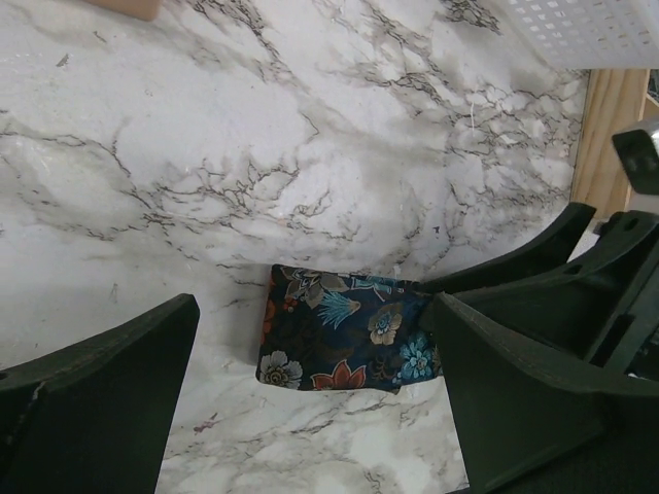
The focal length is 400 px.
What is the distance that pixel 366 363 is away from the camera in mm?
206

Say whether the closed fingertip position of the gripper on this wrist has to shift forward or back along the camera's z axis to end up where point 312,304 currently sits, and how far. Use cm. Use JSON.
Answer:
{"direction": "forward", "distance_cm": 5.3}

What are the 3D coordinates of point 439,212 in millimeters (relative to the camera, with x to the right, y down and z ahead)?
(79, -29, 300)

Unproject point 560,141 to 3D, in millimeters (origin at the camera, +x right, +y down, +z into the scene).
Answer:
(215, -104, 377)

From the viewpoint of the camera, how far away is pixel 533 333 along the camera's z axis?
21.0 cm

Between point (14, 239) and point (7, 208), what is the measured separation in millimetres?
13

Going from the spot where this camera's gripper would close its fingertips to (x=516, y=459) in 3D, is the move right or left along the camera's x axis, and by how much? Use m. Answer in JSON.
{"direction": "right", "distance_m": 0.045}

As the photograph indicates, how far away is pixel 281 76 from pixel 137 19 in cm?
7.5

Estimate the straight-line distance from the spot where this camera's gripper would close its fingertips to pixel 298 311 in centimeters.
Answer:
5.7

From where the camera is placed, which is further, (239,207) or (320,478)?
(320,478)

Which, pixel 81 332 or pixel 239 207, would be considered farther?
pixel 239 207

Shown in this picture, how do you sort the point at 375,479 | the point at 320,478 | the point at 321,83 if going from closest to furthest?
the point at 321,83 → the point at 320,478 → the point at 375,479

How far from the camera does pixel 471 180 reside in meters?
0.316

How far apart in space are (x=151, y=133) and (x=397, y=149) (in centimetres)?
15.5

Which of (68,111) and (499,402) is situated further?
(68,111)

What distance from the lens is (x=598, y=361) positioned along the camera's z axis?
0.194m

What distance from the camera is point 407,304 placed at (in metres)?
0.223

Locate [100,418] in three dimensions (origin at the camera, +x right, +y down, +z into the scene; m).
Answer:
(-0.051, 0.036, 0.088)

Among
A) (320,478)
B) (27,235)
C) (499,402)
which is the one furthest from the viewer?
(320,478)

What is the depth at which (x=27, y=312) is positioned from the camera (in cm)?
17.3

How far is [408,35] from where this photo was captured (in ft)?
0.890

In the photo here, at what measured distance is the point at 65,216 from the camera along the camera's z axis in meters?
0.178

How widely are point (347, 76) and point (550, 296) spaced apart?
172 mm

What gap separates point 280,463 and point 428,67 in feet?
0.923

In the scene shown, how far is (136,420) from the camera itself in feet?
0.338

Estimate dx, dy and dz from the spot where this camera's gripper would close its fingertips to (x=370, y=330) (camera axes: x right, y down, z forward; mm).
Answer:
(26, 22, 59)

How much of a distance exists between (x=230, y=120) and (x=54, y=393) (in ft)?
0.556
